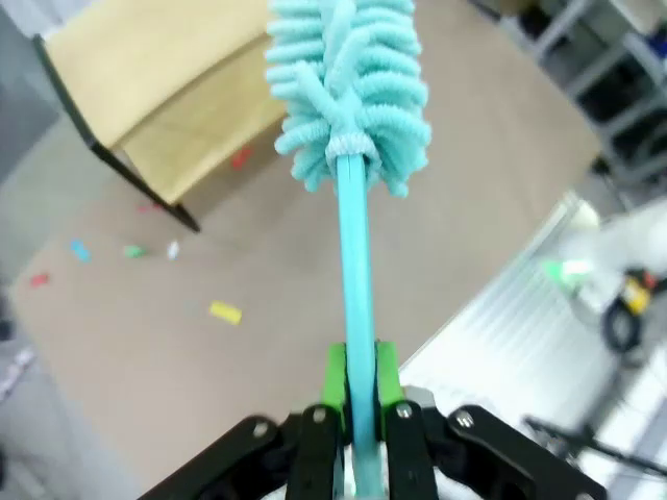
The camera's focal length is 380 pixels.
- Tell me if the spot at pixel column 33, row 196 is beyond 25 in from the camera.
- yes
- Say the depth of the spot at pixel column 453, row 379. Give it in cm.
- 75.2 cm
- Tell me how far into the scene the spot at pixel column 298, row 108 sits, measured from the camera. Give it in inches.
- 5.2 in
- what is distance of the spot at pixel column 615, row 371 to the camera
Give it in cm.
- 79.1 cm
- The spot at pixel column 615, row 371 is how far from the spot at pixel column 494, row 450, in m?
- 1.031 m
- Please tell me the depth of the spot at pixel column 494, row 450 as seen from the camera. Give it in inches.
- 3.3 in
